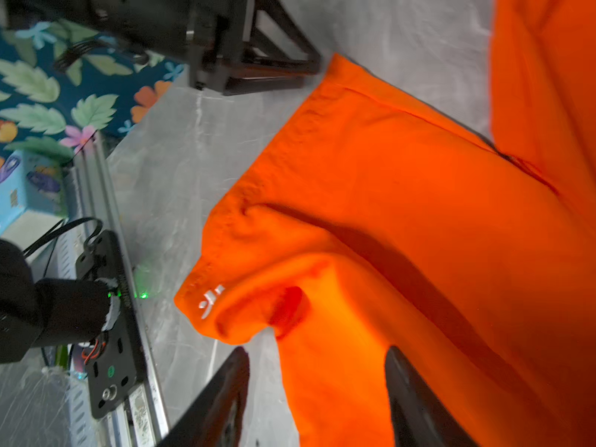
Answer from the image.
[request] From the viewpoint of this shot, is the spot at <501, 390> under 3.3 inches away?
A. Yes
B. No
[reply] B. No
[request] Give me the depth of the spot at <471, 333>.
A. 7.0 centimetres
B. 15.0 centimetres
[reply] B. 15.0 centimetres
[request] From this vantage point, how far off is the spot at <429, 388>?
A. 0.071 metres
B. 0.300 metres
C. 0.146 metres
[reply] A. 0.071 metres
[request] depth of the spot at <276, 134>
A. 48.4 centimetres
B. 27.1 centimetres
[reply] B. 27.1 centimetres
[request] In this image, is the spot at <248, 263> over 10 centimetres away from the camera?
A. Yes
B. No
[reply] A. Yes
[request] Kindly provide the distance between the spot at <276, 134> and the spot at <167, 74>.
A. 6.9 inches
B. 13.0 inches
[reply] B. 13.0 inches
